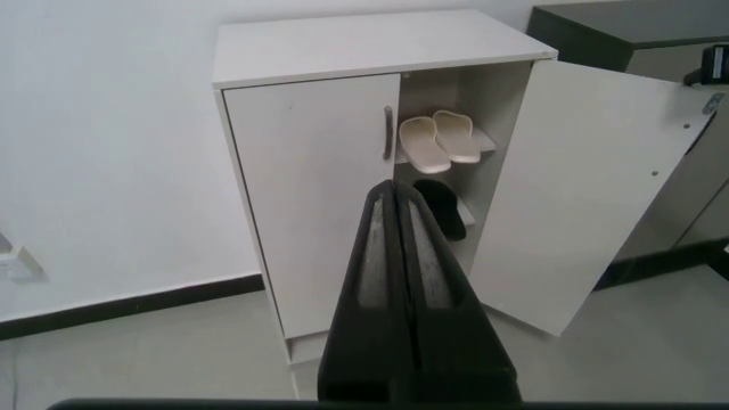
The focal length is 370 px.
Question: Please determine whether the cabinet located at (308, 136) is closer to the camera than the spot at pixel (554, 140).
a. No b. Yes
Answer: b.

